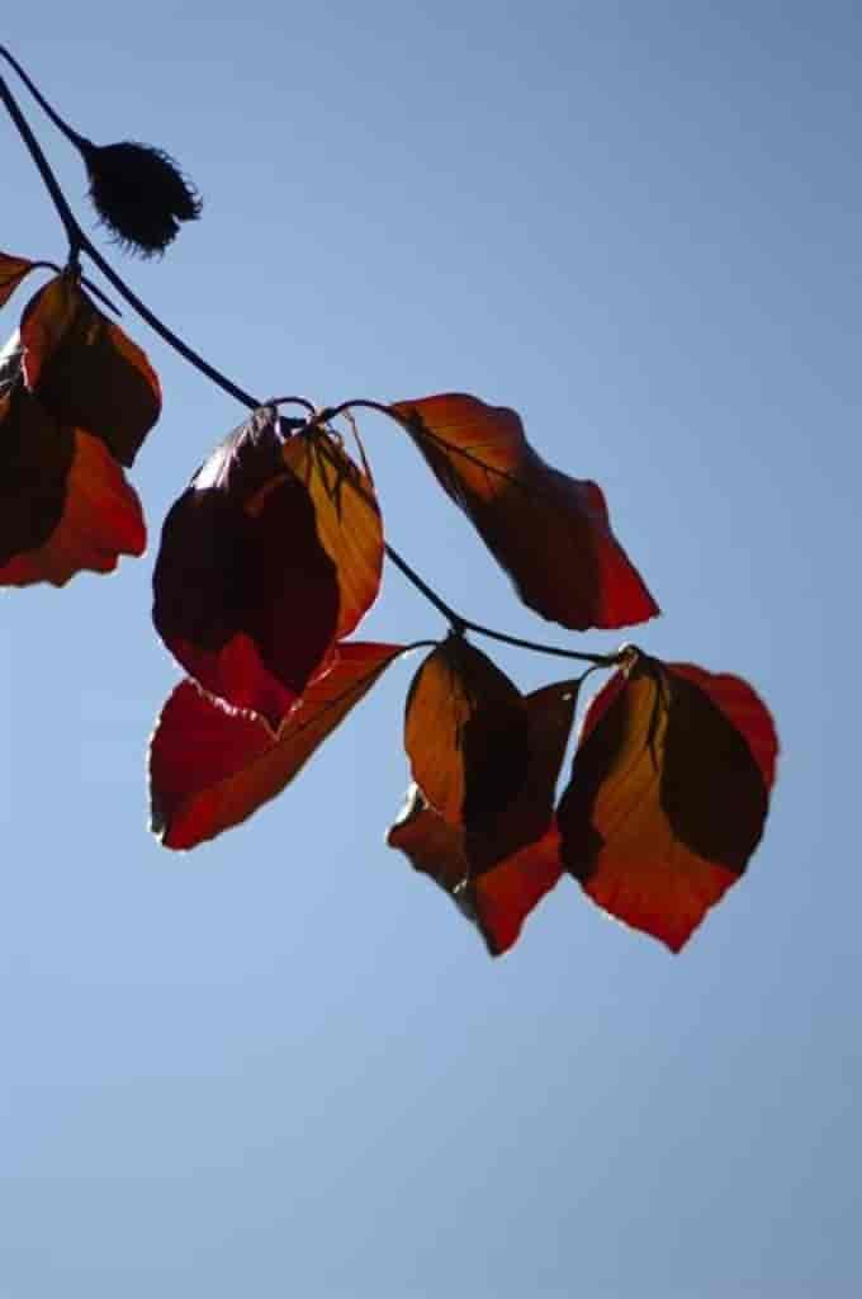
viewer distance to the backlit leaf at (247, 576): 0.57m.
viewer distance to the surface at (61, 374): 0.62m.
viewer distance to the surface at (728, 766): 0.63m.
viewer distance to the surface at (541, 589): 0.62m.
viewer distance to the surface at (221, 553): 0.57m.
